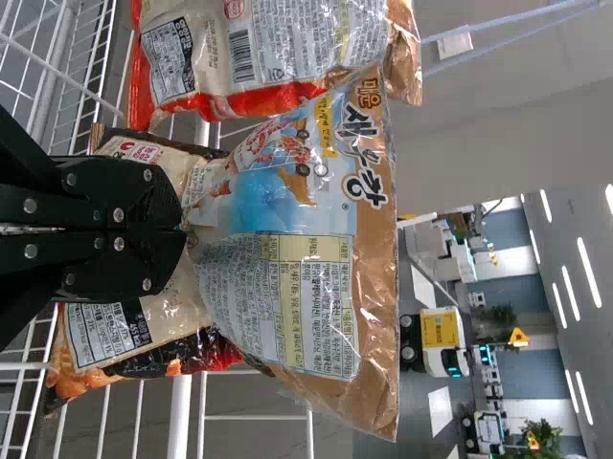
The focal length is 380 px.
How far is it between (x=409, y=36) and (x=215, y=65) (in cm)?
13.0

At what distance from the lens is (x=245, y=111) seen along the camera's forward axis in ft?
0.860

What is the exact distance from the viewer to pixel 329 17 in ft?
0.778

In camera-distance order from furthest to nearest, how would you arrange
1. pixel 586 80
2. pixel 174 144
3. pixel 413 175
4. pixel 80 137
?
pixel 413 175 > pixel 586 80 > pixel 80 137 > pixel 174 144

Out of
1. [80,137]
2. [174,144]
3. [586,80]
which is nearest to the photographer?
[174,144]

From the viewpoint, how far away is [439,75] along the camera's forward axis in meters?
1.338

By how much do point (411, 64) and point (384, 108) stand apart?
99 millimetres

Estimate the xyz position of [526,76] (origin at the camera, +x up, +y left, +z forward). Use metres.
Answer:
(0.513, -0.732, 1.270)

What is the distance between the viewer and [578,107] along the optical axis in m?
1.285

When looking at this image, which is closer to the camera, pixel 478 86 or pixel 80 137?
pixel 80 137

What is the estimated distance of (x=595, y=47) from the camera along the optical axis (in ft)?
3.912

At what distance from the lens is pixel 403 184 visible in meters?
1.725

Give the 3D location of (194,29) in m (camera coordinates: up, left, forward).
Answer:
(0.135, 0.078, 0.254)

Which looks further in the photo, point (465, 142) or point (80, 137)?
point (465, 142)

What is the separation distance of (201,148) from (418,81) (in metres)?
0.149

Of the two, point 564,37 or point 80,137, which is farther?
point 564,37

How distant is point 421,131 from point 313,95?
4.152 feet

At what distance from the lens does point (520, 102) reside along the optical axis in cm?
127.4

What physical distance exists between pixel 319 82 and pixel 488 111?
1.280 metres

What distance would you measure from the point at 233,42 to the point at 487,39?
143.2cm

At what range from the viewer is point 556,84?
1.230 meters

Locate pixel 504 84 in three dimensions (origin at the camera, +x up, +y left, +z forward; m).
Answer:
(0.497, -0.670, 1.297)

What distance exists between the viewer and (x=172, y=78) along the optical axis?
0.253m
